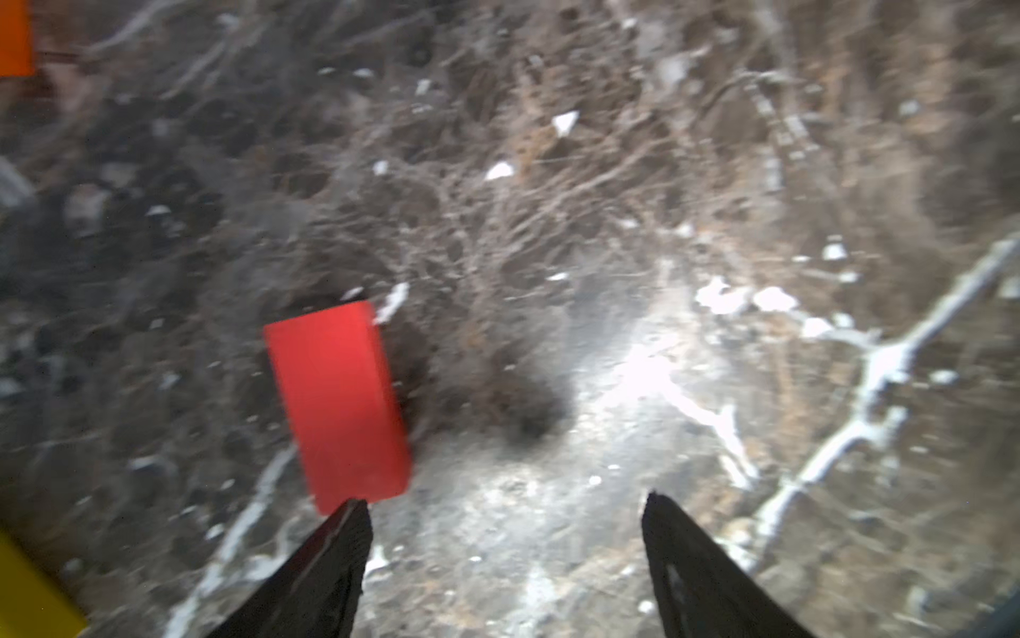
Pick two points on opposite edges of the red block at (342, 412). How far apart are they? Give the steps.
True size: about 5.8 cm
Opposite edges: (316, 312), (366, 499)
Apparent size = sqrt((366 - 316)^2 + (499 - 312)^2) = 194 px
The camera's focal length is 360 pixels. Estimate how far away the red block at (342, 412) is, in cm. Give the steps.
Depth = focal length * true size / apparent size = 360 * 5.8 / 194 = 10.8 cm
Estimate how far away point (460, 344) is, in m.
0.129
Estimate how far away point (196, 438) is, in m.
0.125
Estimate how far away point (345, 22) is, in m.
0.119
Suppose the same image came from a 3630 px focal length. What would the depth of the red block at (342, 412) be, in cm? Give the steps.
Depth = focal length * true size / apparent size = 3630 * 5.8 / 194 = 108.5 cm
